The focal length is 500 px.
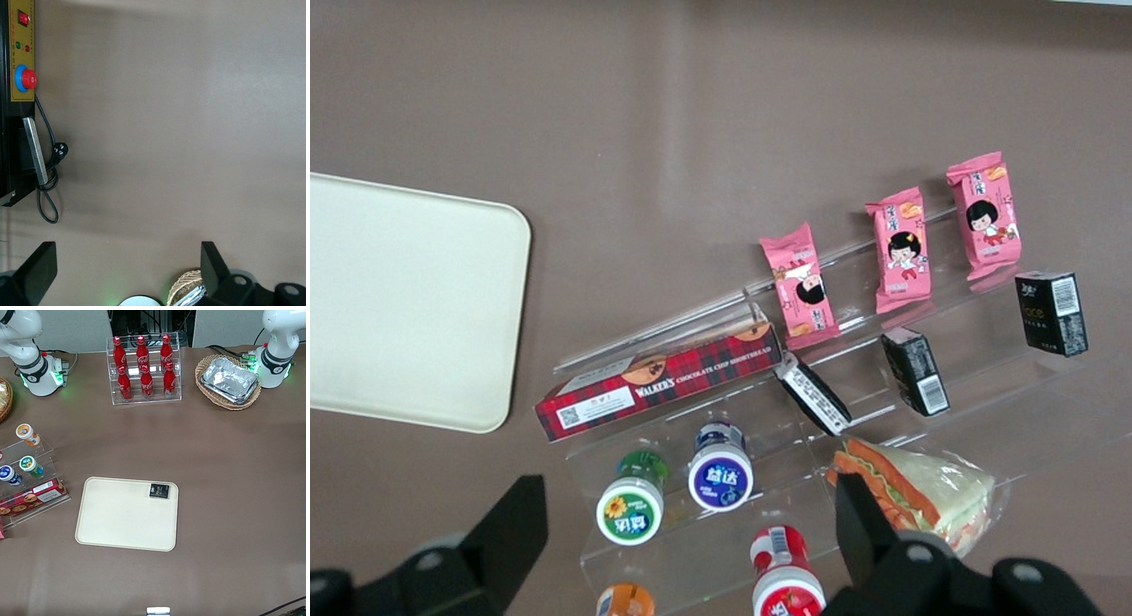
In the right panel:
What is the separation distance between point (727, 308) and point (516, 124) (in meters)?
0.315

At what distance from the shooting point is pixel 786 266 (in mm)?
502

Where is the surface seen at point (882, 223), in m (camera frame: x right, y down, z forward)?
(0.157, -0.087, 0.499)

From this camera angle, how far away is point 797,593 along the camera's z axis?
0.360m

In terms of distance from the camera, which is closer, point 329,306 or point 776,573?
point 776,573

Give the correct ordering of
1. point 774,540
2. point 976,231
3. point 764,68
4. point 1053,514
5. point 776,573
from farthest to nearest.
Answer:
point 1053,514 → point 764,68 → point 976,231 → point 774,540 → point 776,573

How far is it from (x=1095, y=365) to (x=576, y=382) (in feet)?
1.954

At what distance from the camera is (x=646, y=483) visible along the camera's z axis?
0.426 meters

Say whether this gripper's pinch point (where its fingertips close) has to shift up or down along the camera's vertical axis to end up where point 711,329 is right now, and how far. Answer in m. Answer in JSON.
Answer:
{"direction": "up", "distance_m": 0.030}

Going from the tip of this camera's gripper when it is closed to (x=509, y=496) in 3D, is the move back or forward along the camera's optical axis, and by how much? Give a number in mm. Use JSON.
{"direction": "back", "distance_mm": 31}

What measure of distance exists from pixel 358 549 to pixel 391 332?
0.267 metres

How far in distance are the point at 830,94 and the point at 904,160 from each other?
11.1 centimetres

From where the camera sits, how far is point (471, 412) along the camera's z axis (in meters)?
0.574

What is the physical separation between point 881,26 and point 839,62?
0.060 metres

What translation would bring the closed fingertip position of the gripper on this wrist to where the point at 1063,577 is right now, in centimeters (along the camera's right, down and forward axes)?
(7.0, -0.5, -6.6)

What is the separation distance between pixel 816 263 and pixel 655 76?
0.906ft

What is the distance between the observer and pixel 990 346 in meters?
0.576

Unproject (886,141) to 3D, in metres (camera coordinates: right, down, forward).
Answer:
(0.182, -0.189, 0.557)

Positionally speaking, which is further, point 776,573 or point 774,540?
point 774,540

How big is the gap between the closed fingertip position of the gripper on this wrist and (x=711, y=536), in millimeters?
482

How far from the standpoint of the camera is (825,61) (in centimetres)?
54.9

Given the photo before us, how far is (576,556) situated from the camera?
23.41 inches

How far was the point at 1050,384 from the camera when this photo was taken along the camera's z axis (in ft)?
1.892

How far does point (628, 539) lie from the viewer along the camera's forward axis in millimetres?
419

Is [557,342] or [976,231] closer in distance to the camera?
[976,231]

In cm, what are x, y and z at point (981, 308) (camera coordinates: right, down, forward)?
(29.7, -0.2, 57.2)

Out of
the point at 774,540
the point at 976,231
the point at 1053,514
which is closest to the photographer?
the point at 774,540
